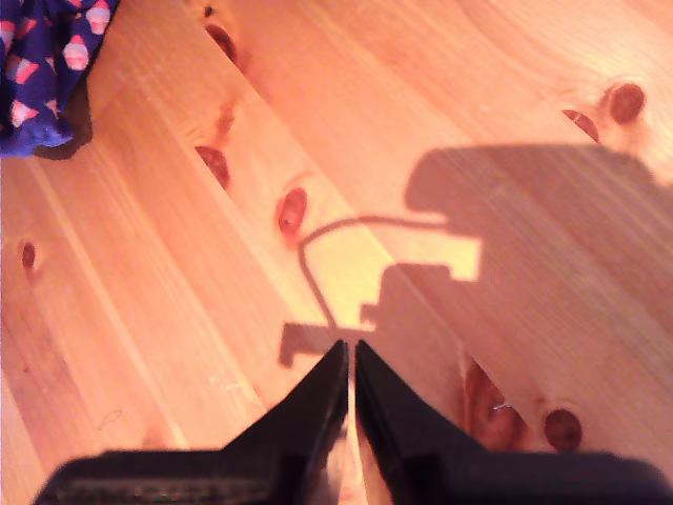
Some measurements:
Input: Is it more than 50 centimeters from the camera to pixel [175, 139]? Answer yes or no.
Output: No
